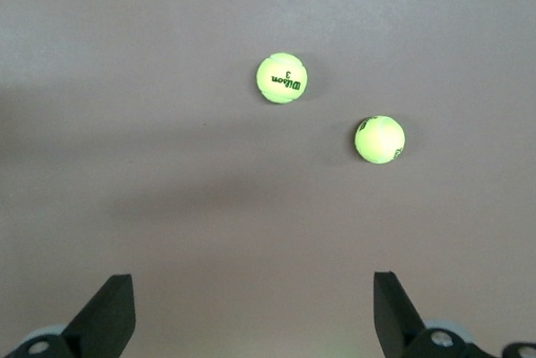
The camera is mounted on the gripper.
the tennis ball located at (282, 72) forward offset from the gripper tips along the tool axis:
15.2 inches.
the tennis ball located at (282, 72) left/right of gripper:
Right.
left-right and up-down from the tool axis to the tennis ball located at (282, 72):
0.6 inches right; 3.7 inches up.
